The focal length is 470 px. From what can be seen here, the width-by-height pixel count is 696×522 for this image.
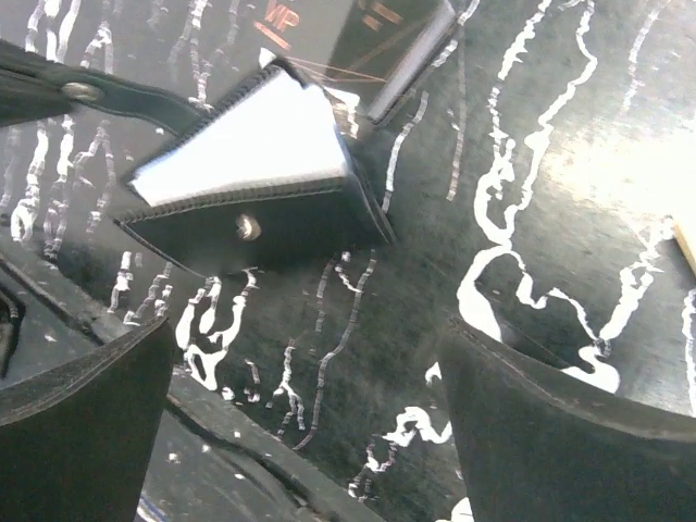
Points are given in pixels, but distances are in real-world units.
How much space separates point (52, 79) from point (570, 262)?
199 mm

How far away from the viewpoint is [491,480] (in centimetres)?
10.8

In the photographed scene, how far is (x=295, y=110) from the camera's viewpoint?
181 millimetres

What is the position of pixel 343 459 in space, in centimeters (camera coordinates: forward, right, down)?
(22.6, -0.3, 9.5)

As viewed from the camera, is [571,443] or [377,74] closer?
[571,443]

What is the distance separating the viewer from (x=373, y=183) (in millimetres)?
219

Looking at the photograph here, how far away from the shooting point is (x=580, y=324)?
181mm

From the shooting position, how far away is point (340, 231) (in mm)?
197

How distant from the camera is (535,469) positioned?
87 mm

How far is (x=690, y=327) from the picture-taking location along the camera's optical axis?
16.6cm

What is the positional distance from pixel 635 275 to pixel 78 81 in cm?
21.2

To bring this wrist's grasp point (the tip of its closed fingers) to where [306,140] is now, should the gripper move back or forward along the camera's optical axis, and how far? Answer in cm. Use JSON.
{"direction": "forward", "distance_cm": 2.9}

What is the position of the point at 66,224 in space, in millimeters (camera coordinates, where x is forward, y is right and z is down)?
(329, -206, -27)

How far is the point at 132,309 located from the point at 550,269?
9.65 inches

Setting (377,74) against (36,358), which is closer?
(377,74)

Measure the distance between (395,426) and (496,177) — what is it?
11.6cm

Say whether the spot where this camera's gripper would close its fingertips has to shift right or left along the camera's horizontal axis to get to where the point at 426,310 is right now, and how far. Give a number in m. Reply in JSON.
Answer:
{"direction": "right", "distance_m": 0.048}

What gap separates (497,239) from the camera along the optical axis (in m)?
0.194

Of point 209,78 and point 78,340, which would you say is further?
point 78,340

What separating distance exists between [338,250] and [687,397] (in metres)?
0.139

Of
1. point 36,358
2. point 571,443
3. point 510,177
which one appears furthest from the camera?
point 36,358

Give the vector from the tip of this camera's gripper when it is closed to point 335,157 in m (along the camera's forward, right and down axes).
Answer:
(0.024, 0.009, -0.058)

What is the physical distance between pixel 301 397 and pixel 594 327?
0.135 metres

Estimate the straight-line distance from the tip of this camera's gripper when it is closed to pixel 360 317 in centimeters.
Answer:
7.6

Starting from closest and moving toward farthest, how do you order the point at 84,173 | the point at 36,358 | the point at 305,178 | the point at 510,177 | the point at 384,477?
the point at 305,178
the point at 510,177
the point at 384,477
the point at 84,173
the point at 36,358

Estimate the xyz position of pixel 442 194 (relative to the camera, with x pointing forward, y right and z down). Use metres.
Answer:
(0.205, 0.040, -0.028)

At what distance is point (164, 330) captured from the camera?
0.135 metres
